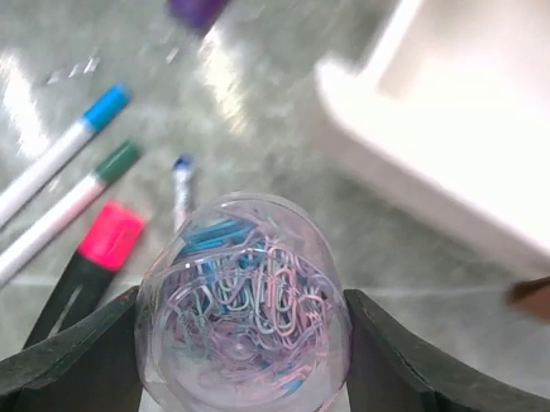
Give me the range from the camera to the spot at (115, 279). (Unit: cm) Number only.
30.2
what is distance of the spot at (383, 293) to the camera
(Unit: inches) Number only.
12.8
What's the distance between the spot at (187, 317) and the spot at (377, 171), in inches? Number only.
4.2
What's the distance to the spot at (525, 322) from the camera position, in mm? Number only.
337
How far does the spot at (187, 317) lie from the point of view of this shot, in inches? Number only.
5.0
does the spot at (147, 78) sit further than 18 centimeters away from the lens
yes
